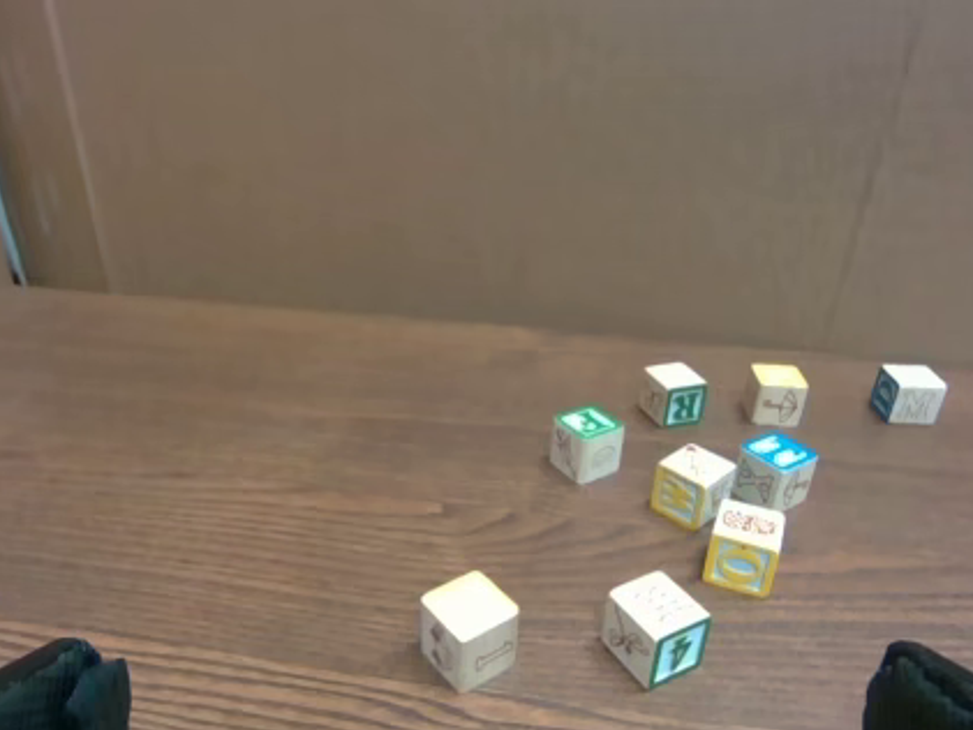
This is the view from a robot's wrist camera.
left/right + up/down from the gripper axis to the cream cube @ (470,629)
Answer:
right by 0.2cm / down by 12.7cm
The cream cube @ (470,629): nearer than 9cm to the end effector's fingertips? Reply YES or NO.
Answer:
NO
